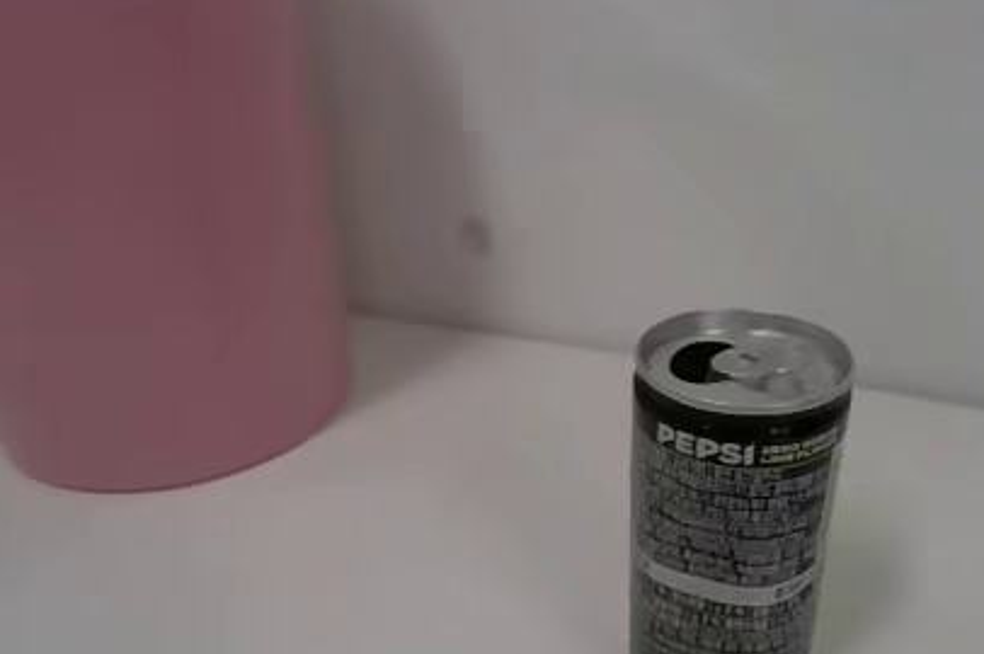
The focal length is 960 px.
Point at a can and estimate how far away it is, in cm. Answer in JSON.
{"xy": [735, 449], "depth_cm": 21.2}
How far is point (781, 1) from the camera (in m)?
0.36
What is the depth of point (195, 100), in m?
0.30
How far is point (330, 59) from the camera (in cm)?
43.5
